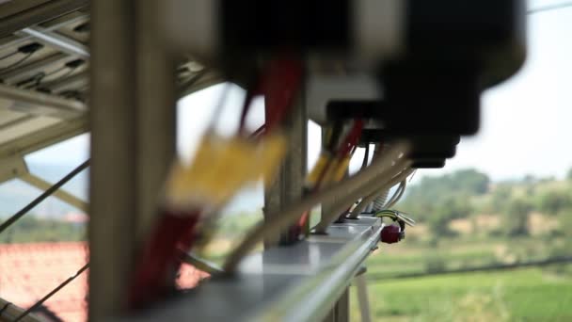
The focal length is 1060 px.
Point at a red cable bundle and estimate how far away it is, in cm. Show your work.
Location: (185, 222)
Edges: (129, 305), (296, 60)
Apparent size = sqrt((296 - 129)^2 + (305 - 60)^2) = 297 px
Real size: about 39.2 cm
Depth = focal length * real size / apparent size = 1060 * 39.2 / 297 = 139.9 cm
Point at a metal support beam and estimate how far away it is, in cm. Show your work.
Location: (289, 166)
Edges: (272, 243), (304, 94)
Apparent size = sqrt((304 - 272)^2 + (243 - 94)^2) = 152 px
Real size: about 32.5 cm
Depth = focal length * real size / apparent size = 1060 * 32.5 / 152 = 226.6 cm
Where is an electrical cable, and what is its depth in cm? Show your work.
Location: (317, 198)
Edges: (223, 265), (407, 149)
Apparent size = sqrt((407 - 223)^2 + (265 - 149)^2) = 218 px
Real size: about 31.4 cm
Depth = focal length * real size / apparent size = 1060 * 31.4 / 218 = 152.7 cm
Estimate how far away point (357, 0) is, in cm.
128.8
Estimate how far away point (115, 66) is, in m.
1.484
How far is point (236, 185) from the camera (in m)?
1.369
